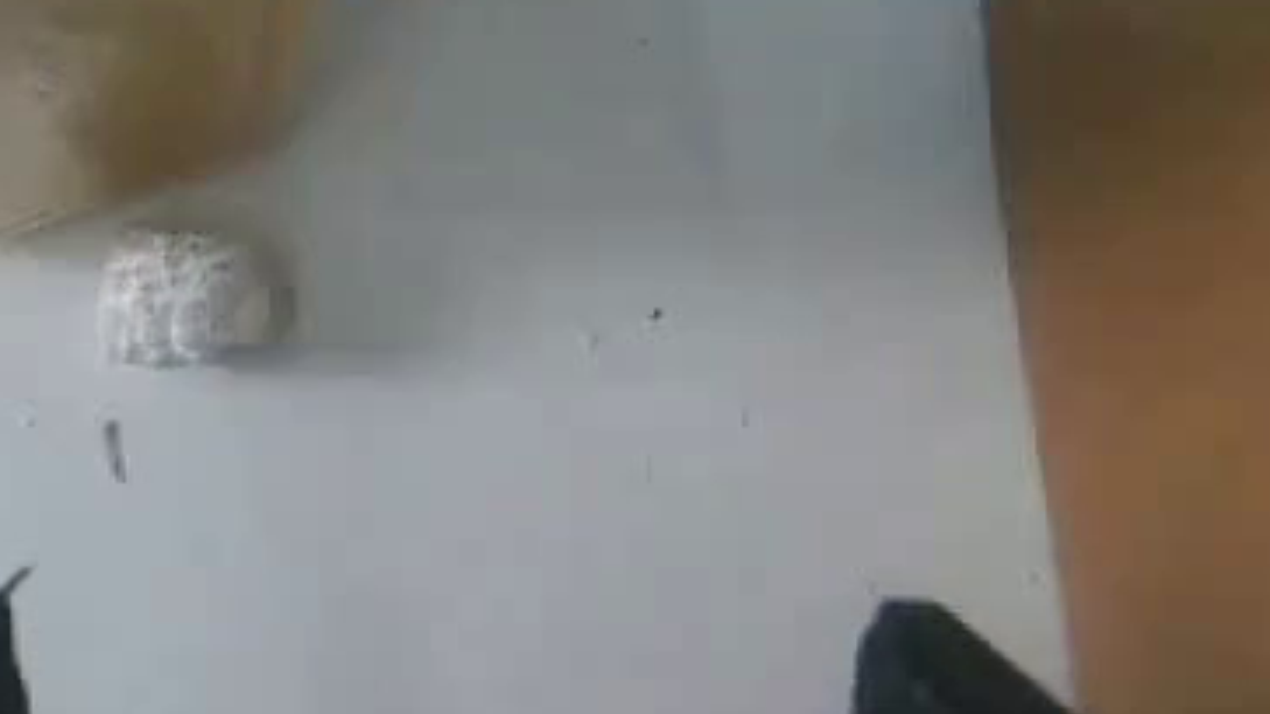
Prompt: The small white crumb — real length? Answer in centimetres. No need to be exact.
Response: 2

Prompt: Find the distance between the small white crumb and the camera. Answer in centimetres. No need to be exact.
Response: 20

